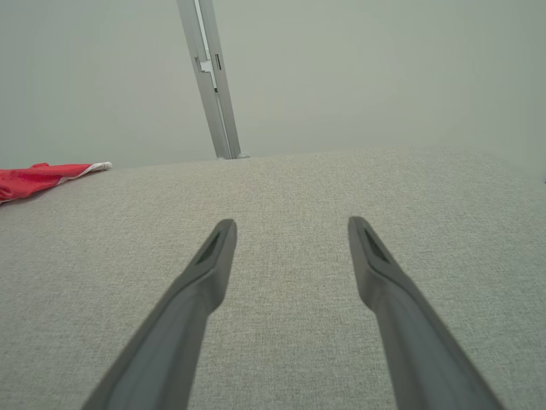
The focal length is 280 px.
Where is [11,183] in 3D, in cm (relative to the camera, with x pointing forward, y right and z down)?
(41.6, -38.9, -3.3)

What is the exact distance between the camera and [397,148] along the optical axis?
0.457 m

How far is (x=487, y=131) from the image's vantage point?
0.737 metres

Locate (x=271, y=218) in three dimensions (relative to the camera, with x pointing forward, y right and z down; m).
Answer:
(0.313, -0.001, 0.016)

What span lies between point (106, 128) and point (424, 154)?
0.806 m

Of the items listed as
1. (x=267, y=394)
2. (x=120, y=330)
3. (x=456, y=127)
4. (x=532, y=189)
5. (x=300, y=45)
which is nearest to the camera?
(x=267, y=394)

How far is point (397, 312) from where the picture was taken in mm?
70

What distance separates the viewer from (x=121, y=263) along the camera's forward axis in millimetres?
279

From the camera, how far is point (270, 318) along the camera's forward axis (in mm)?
215

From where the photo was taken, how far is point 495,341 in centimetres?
18.1

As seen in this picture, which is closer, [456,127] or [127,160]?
[456,127]

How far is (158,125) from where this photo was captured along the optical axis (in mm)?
783

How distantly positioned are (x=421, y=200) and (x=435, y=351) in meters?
0.293

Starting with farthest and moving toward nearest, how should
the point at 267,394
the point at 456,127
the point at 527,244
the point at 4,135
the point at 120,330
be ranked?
the point at 4,135
the point at 456,127
the point at 527,244
the point at 120,330
the point at 267,394

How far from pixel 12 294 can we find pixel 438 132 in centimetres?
89.9

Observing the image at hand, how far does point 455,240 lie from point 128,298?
0.991 ft

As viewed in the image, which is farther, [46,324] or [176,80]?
[176,80]

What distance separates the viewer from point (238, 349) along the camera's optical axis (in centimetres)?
19.9

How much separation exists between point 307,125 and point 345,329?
2.126 ft

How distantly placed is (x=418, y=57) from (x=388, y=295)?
2.505ft

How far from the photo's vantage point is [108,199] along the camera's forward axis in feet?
1.297

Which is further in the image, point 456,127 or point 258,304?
point 456,127

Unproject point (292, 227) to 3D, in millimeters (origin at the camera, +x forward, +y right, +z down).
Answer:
(298, 21, 24)
